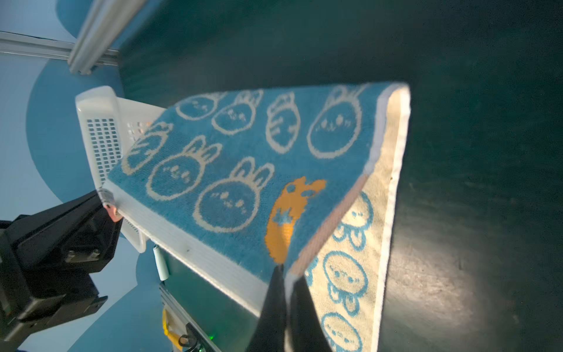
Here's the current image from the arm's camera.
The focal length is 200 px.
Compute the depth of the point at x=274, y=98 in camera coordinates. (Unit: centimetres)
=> 19.4
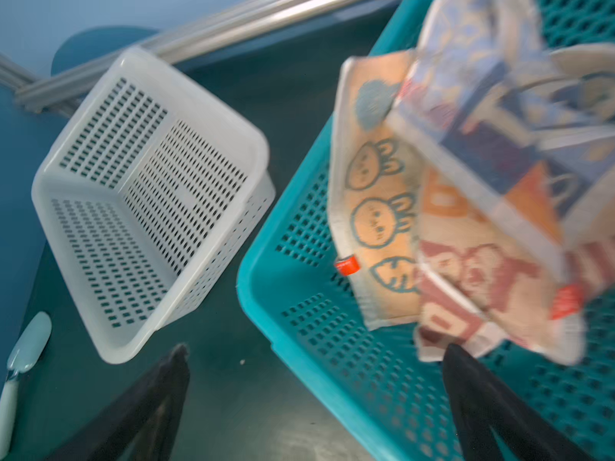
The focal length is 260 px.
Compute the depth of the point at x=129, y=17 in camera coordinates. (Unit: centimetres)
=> 40.4
